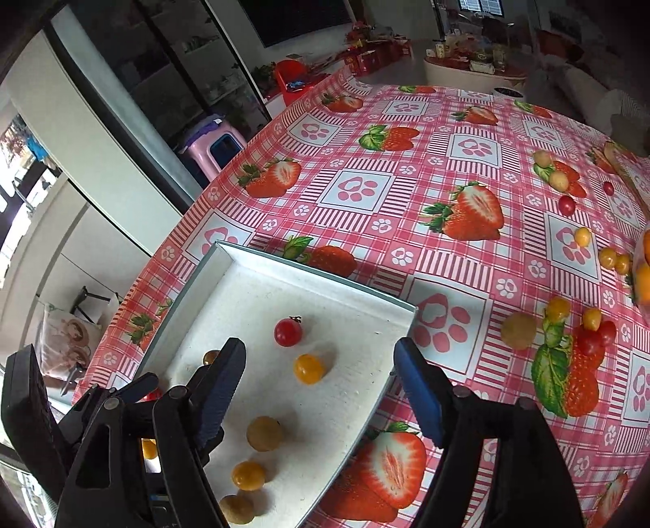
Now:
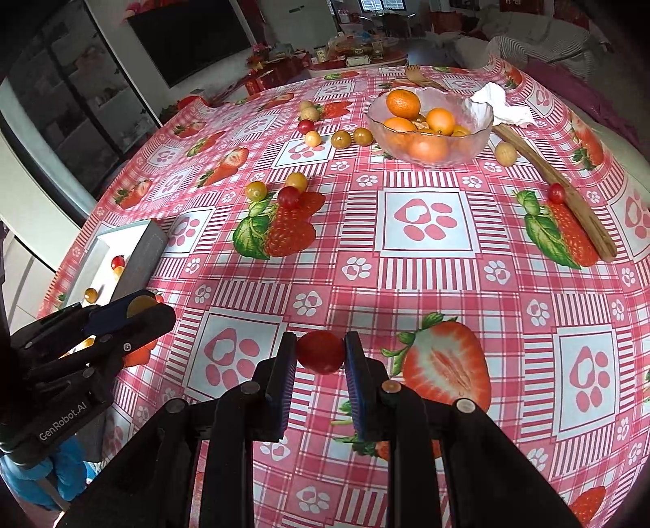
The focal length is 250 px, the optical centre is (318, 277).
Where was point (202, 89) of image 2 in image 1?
[300, 56]
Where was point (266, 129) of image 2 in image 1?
[500, 167]
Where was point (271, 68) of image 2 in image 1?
[373, 48]
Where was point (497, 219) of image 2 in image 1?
out of view
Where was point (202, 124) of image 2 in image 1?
[357, 102]
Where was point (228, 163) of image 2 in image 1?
[475, 208]
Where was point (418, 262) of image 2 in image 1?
out of view
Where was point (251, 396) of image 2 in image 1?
on the gripper
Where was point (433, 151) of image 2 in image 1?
out of view
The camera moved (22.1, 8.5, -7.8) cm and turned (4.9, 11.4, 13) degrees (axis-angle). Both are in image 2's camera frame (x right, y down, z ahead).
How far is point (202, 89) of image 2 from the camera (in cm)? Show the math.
In image 1: (300, 56)
Lens distortion: too large to triangulate
Depth ≈ 182.9 cm
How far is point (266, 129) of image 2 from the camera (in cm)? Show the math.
In image 1: (500, 167)
Lens distortion: too large to triangulate
Depth ≈ 34.3 cm
